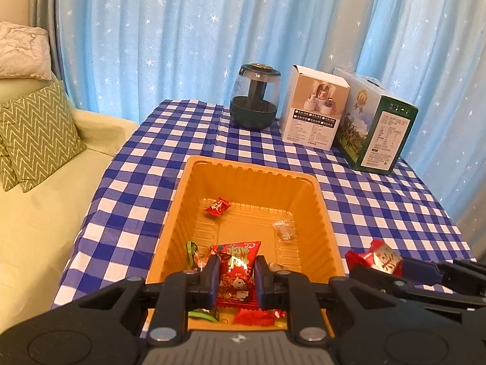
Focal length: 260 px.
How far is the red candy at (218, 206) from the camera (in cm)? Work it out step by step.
Real span: about 3.4 cm
Endpoints: (210, 215), (226, 200)
Apparent span = sqrt((226 - 210)^2 + (215 - 200)^2) = 22 px
Distance = focal length * real span / apparent span = 260 * 3.4 / 22 = 40.2 cm
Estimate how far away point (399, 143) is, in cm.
53.1
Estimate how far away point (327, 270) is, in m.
0.29
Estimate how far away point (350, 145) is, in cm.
59.2
